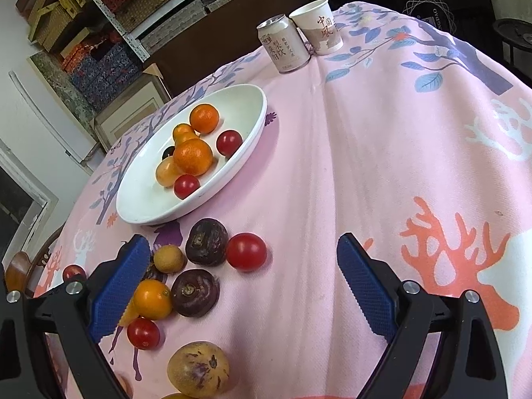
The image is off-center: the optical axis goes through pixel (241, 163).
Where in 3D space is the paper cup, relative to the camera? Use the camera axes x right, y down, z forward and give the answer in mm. 108, -229, 317
